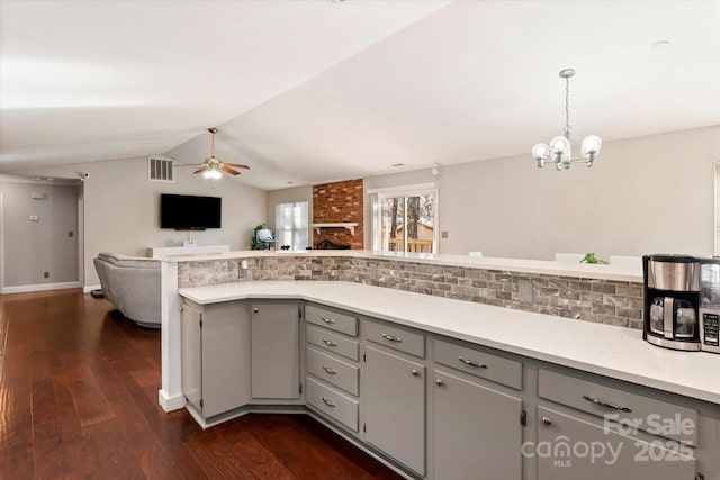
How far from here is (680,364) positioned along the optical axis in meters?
1.29

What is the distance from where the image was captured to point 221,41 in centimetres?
250

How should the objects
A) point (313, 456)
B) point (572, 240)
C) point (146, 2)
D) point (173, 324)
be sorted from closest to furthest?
point (146, 2)
point (313, 456)
point (173, 324)
point (572, 240)

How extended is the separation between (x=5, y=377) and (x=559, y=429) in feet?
14.8

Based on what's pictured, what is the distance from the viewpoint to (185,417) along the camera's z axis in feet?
8.63

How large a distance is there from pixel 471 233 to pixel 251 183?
664cm

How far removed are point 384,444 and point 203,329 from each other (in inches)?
54.4

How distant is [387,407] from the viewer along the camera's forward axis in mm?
2020

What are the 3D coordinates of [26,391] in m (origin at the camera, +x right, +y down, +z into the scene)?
(-2.80, 1.28, 3.04)

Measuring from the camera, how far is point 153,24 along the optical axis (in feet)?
6.68

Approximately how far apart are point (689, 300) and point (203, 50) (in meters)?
3.13

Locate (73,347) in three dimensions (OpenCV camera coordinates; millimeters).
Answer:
(-3283, 1238, 4145)

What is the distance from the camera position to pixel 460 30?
3.03 meters

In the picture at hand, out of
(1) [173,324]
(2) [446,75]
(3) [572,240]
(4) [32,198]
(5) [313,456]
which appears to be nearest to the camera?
(5) [313,456]

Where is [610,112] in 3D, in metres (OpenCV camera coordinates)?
(2.79, -1.42, 4.02)

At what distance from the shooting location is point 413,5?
2609 millimetres

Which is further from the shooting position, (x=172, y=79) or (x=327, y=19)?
(x=172, y=79)

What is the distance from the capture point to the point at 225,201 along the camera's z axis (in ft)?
32.8

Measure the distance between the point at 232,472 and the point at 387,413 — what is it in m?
0.94

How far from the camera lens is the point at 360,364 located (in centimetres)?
218

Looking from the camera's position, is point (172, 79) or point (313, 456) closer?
point (313, 456)

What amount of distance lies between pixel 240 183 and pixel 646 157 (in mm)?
9104

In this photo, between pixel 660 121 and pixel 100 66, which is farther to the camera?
pixel 660 121
